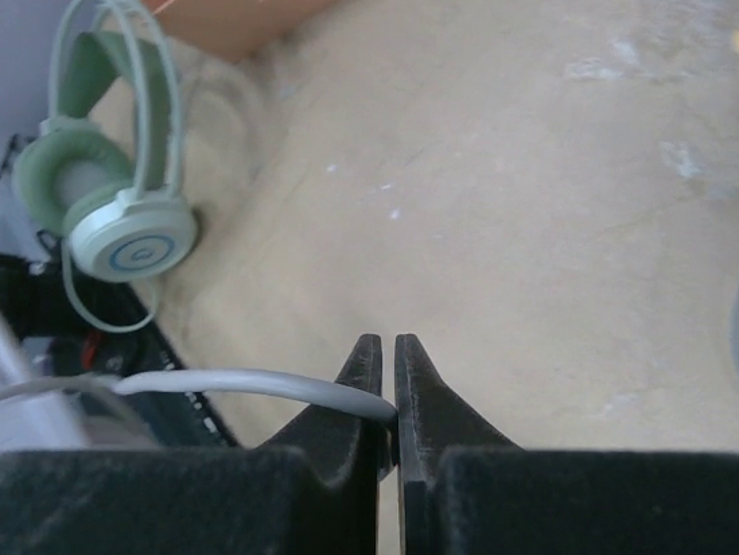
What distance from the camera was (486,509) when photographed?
32mm

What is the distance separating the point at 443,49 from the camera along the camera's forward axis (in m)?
0.40

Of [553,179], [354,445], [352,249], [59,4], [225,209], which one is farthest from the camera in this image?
[59,4]

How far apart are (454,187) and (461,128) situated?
0.129ft

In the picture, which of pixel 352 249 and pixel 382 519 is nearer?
pixel 382 519

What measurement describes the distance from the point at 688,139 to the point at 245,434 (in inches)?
15.06

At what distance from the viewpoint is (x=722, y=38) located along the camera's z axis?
0.965ft

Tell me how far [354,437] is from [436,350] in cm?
30.4

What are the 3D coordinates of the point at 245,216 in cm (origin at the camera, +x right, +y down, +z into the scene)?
(-10.4, -5.2, 50.1)

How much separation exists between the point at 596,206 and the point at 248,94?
0.32 m

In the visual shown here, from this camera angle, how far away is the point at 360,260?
0.42m

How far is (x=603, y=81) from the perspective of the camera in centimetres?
33.0

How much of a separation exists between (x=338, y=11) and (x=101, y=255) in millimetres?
267

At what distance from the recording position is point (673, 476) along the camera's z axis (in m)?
0.03

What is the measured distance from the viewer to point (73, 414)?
217 millimetres

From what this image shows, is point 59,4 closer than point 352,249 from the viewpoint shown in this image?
No

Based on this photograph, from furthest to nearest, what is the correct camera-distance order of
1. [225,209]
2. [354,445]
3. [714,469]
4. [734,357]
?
[225,209], [734,357], [354,445], [714,469]

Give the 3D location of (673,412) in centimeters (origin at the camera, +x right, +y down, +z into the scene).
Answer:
(15.8, 7.0, 29.4)

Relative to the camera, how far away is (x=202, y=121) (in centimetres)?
54.5

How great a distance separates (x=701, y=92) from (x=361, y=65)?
236 millimetres

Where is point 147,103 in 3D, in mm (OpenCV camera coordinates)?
(-157, -123, 421)

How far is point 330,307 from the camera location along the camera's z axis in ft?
1.44

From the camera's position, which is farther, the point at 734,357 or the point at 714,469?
the point at 734,357
